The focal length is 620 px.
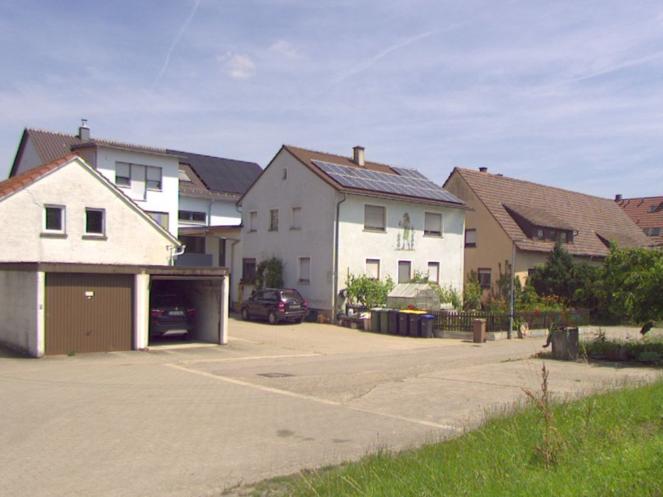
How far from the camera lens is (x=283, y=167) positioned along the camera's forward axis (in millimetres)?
35062

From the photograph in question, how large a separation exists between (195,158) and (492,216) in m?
21.2

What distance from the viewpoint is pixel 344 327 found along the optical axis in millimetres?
29412

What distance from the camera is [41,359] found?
16.5m

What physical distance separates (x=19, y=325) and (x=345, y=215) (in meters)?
17.6

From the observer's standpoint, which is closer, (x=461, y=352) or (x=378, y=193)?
(x=461, y=352)

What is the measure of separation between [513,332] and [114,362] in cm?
1687

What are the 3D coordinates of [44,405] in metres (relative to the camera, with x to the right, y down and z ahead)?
(-4.69, 2.48, 10.06)

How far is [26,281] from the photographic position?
17.4 metres

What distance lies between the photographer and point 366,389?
12446 mm

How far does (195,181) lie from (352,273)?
1519 centimetres

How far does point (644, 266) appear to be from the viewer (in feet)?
59.3

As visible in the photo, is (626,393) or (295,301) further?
(295,301)

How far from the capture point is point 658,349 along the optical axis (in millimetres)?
18151

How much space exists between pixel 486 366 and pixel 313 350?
6520mm

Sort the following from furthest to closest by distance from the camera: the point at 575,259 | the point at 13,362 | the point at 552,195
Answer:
the point at 552,195 > the point at 575,259 > the point at 13,362

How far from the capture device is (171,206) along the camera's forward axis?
38.5 m

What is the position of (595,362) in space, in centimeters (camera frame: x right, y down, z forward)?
(740, 310, 1737)

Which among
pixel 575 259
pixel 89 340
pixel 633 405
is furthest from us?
pixel 575 259

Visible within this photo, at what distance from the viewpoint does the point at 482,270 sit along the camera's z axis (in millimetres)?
44274

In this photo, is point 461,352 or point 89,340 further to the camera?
point 461,352

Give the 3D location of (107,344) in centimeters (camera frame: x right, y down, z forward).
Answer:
(-654, 270, 1801)

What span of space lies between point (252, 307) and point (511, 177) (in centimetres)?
2712
